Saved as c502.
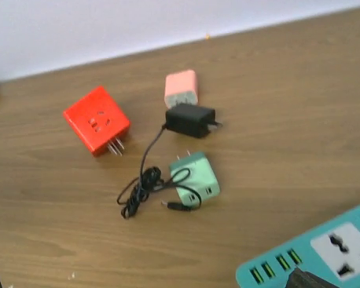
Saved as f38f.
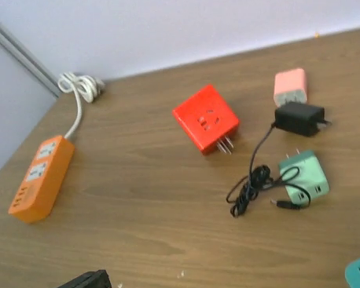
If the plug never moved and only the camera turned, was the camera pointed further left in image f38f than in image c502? yes
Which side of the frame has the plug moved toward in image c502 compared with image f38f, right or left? left
